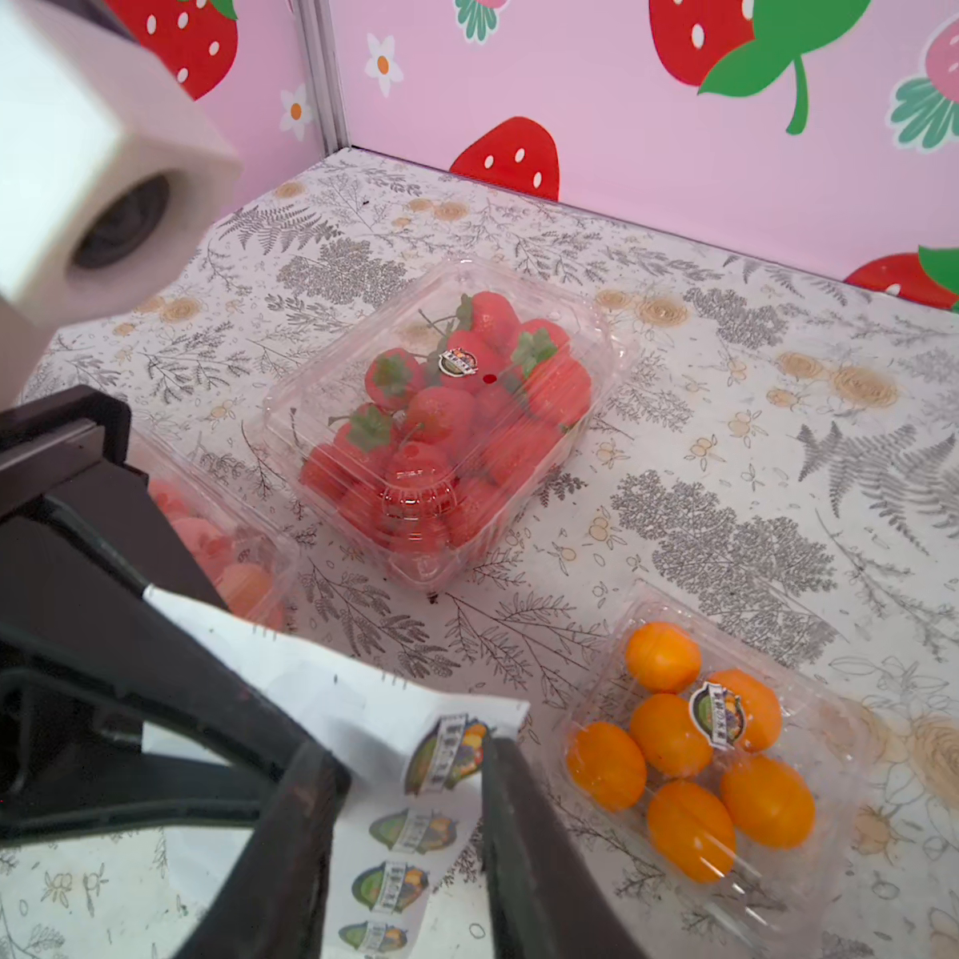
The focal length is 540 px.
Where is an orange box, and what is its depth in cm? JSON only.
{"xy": [693, 748], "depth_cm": 22.5}
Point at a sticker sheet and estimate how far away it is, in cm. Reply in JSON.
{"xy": [310, 682], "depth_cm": 9.7}
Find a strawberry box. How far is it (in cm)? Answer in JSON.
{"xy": [443, 425], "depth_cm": 31.2}
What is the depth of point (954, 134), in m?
0.387
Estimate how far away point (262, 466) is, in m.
0.395
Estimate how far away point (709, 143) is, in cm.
49.0
